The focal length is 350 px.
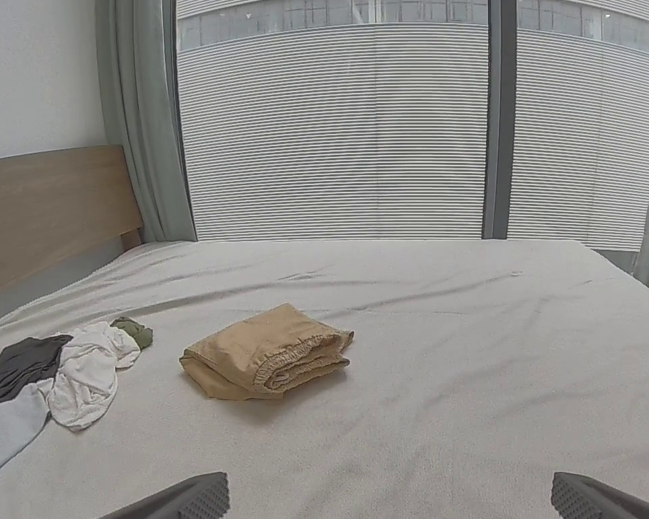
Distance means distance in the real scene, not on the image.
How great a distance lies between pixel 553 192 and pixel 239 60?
4.741ft

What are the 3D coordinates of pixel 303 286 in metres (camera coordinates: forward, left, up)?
(0.944, 0.056, -0.071)

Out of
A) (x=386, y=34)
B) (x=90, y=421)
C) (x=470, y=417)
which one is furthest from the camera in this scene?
(x=386, y=34)

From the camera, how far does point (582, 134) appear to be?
1.128 m

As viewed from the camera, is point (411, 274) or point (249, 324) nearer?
point (249, 324)

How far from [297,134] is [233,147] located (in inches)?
11.69

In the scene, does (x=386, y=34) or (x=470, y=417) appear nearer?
(x=470, y=417)

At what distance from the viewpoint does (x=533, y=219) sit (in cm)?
128.1

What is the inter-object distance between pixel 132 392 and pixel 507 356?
0.666 m

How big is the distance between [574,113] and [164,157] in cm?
169.4

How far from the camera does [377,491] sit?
33.2cm

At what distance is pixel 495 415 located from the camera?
16.19 inches

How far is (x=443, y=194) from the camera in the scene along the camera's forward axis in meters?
1.440

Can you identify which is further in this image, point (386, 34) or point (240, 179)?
point (240, 179)

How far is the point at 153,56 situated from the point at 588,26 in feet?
5.736

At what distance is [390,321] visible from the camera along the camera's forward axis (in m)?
0.711

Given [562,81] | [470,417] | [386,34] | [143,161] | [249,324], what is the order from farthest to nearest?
[143,161] → [386,34] → [562,81] → [249,324] → [470,417]

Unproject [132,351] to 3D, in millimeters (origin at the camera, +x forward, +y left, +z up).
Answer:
(672, 400, -175)

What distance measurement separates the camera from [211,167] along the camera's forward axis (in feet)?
5.280

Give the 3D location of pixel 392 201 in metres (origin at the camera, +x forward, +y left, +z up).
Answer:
(1.486, -0.284, 0.252)

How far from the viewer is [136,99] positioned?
140.3 centimetres

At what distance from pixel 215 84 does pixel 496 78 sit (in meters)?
1.188

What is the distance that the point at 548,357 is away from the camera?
0.519 metres
